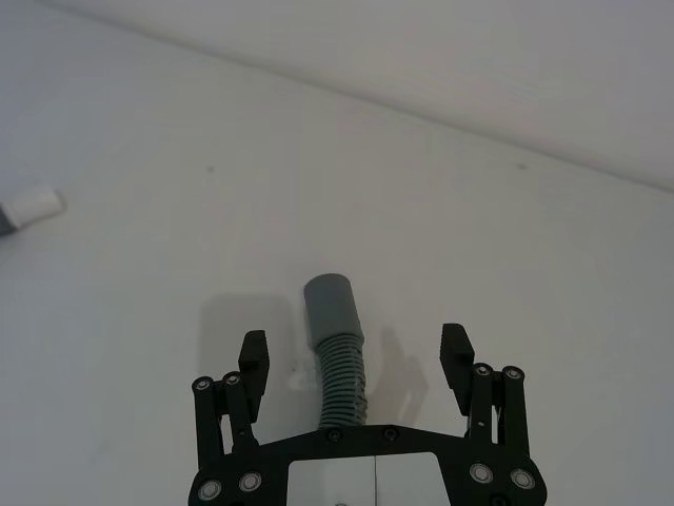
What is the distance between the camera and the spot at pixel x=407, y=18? 15.3 in
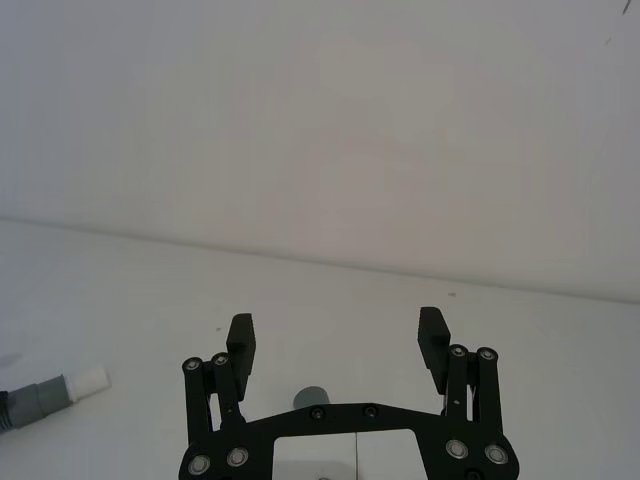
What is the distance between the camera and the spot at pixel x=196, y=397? 5.0 in
